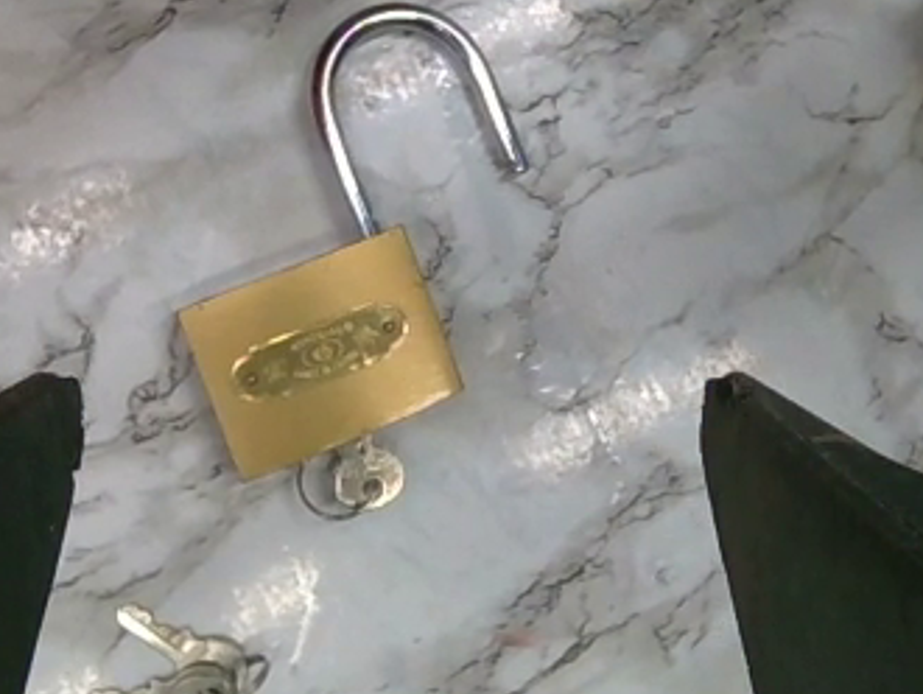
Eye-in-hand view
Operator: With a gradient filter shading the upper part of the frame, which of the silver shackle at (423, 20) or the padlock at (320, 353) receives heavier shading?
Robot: the silver shackle
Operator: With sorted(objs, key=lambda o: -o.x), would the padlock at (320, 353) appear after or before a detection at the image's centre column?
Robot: after
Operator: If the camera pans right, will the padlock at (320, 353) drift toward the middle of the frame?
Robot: no
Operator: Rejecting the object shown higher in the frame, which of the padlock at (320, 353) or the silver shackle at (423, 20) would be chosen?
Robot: the padlock
